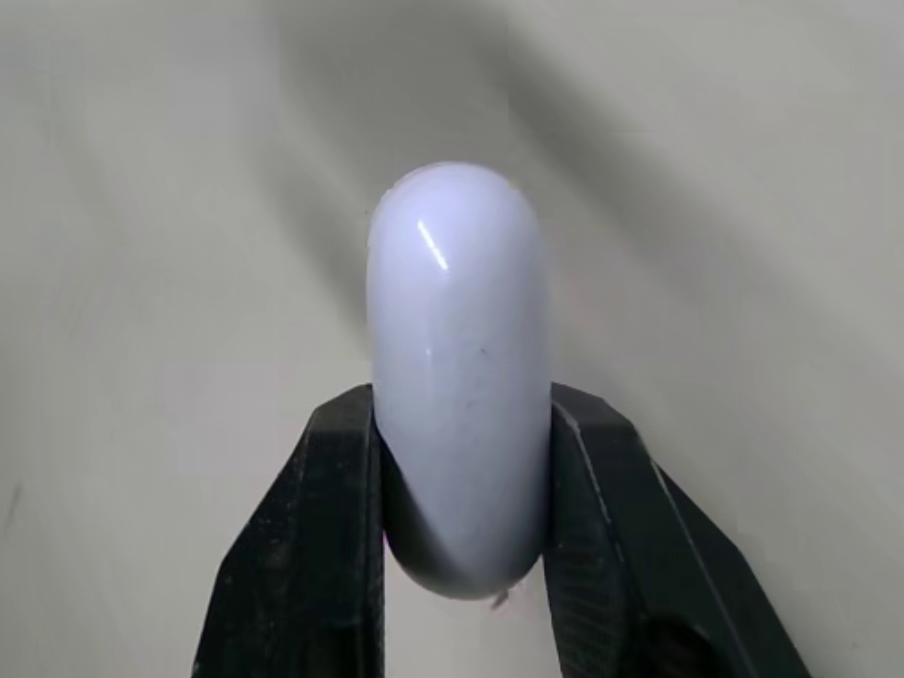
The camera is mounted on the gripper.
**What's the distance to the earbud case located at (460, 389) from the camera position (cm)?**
About 7.2 centimetres

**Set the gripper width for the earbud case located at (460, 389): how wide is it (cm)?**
About 1.9 centimetres

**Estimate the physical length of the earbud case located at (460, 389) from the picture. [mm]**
About 49 millimetres

